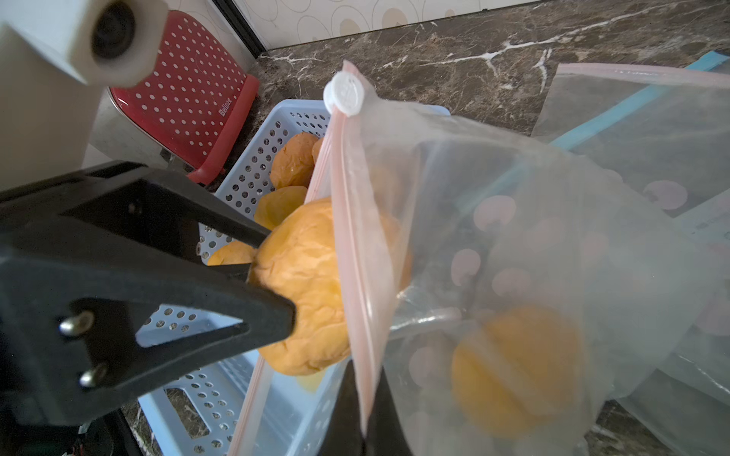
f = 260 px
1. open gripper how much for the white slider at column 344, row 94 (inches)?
0.6in
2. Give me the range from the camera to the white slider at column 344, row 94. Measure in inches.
3.8in
